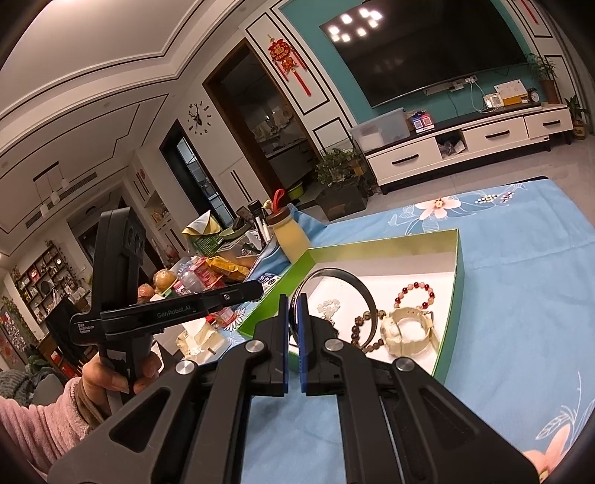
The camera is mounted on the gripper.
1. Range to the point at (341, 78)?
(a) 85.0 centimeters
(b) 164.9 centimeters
(b)
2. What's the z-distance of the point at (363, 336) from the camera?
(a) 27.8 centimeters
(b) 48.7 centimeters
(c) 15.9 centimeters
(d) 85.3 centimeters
(a)
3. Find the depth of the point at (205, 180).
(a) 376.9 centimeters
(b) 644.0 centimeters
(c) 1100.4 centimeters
(a)
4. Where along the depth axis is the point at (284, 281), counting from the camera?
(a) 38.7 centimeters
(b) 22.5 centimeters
(a)
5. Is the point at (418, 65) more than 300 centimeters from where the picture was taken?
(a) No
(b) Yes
(a)
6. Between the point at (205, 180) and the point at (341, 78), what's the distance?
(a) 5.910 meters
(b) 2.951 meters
(b)
